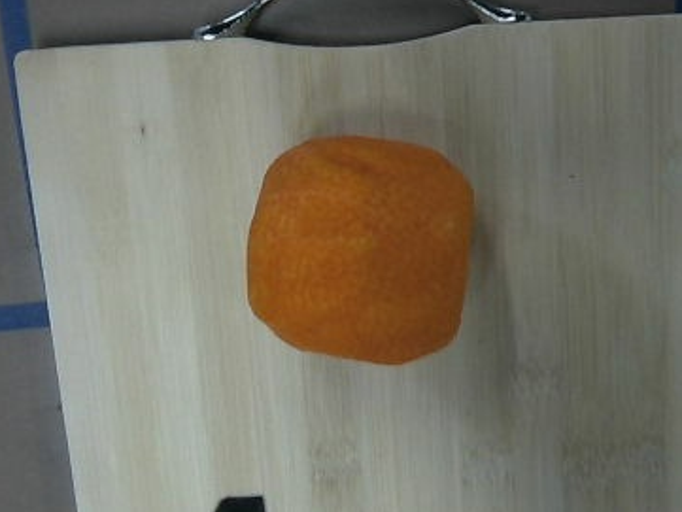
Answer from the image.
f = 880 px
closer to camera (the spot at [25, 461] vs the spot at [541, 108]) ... the spot at [541, 108]
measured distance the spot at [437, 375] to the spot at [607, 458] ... 7.3 centimetres
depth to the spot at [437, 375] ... 32.8 centimetres
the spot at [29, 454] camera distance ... 37.0 centimetres
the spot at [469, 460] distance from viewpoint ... 33.4 centimetres
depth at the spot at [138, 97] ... 32.1 centimetres
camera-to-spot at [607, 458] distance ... 32.8 centimetres
